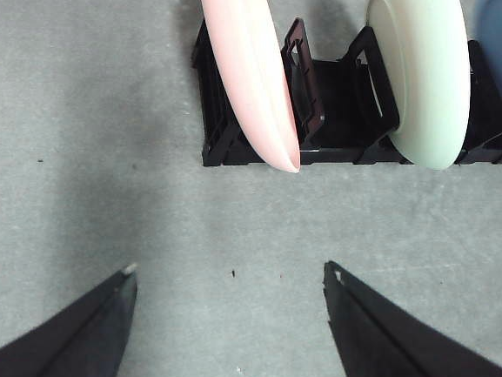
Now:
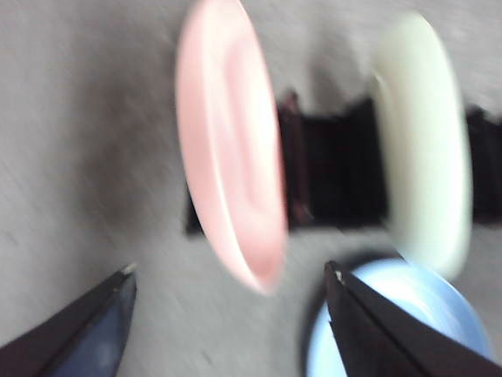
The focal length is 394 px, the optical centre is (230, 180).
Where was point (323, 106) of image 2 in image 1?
[324, 57]
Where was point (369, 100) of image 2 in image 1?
[369, 27]
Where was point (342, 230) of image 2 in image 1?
[355, 160]
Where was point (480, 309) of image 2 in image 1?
out of view
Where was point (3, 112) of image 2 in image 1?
[32, 56]
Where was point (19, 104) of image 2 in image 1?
[46, 50]
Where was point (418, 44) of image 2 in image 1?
out of view
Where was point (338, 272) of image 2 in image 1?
on the gripper
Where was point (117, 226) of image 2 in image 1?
[140, 154]
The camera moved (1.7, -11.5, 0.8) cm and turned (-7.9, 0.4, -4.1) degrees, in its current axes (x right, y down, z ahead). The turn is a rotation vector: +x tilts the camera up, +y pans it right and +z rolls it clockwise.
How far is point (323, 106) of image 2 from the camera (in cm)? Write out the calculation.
In image 1: (324, 57)
Lens distortion: small
Corrected for the turn = (324, 57) rotated by (7.9, -0.4, 4.1) degrees = (337, 2)
Disparity in y = 2 - 106 = -104 px
Pixels from centre = 2 - 180 = -178 px
Depth = (focal length × move down - pixels from centre × move ahead) / disparity = (394 × (-11.5) - (-178) × 0.8) / (-104) = (-4531 - (-142.4)) / (-104) = -4388.6 / (-104) = 42.2 cm
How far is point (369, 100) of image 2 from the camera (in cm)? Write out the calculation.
In image 1: (369, 27)
Lens distortion: small
Corrected for the turn = (369, 27) rotated by (7.9, -0.4, 4.1) degrees = (388, -28)
Disparity in y = -28 - 100 = -128 px
Pixels from centre = -28 - 180 = -208 px
Depth = (focal length × move down - pixels from centre × move ahead) / disparity = (394 × (-11.5) - (-208) × 0.8) / (-128) = (-4531 - (-166.4)) / (-128) = -4364.6 / (-128) = 34.1 cm
